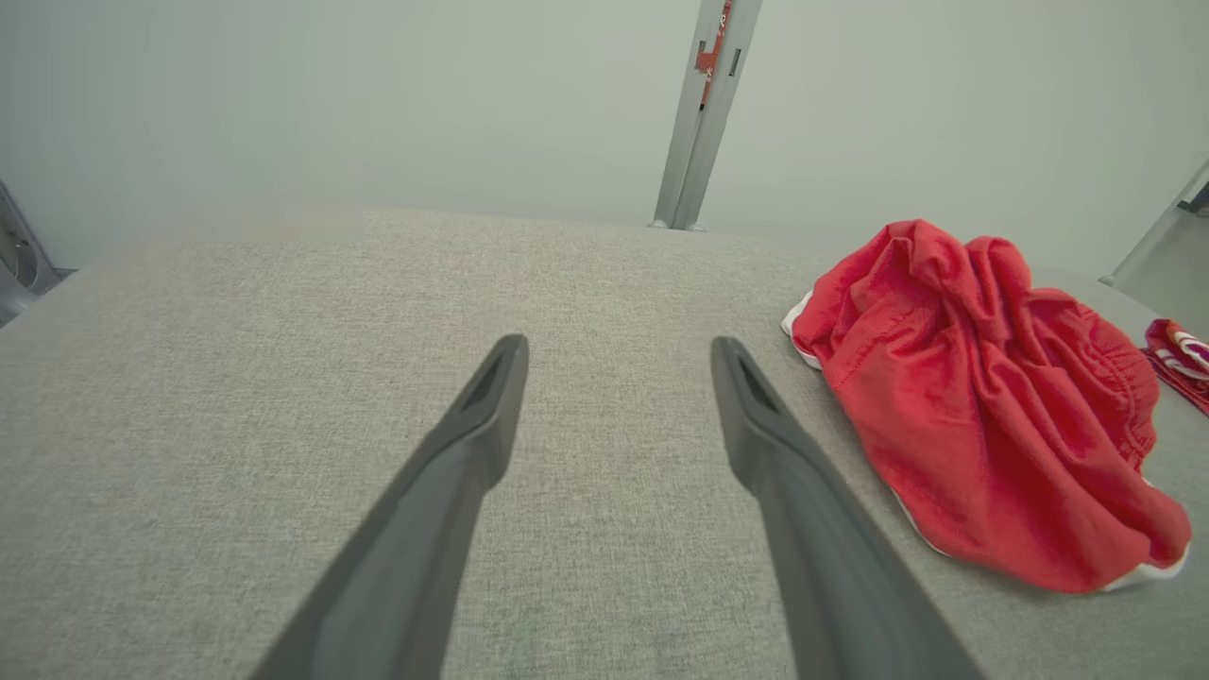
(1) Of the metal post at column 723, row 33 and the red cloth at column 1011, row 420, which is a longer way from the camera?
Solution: The metal post
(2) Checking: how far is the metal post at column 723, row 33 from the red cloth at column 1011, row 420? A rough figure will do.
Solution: 590 mm
